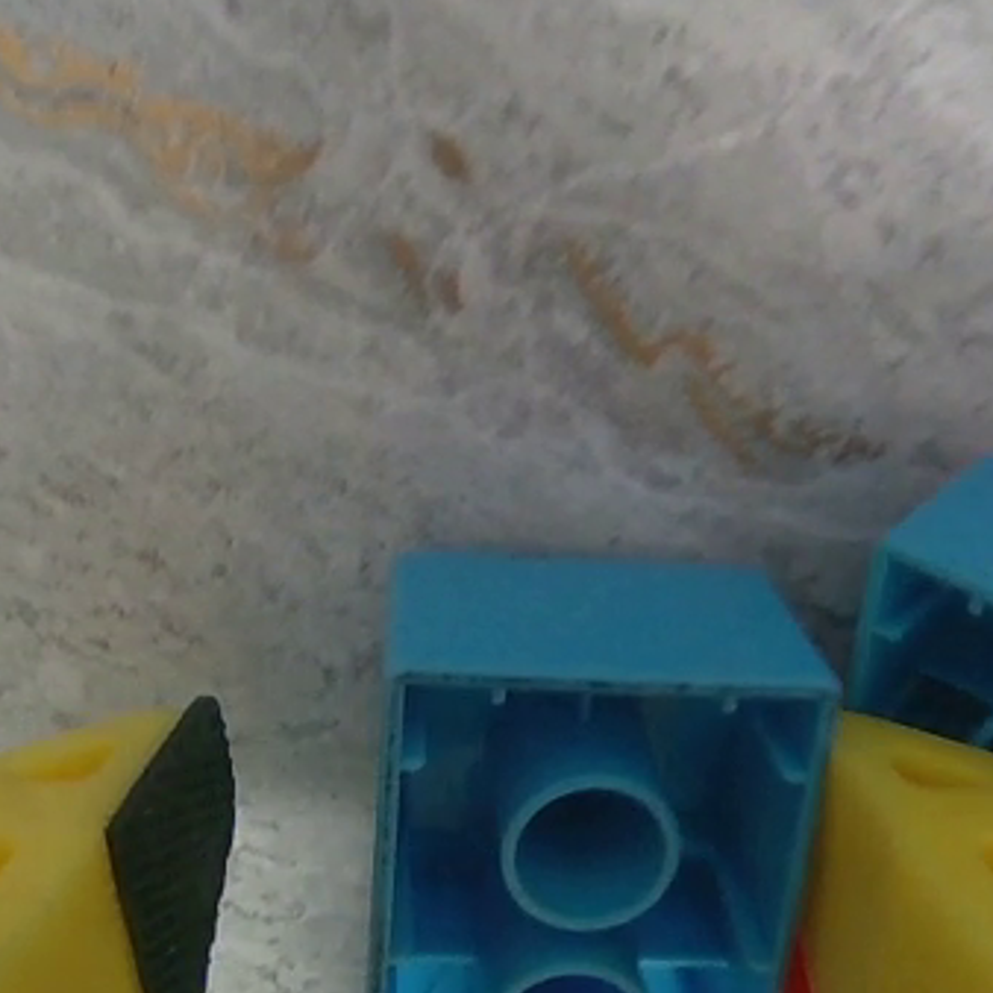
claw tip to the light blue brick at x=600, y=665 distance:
19 millimetres.
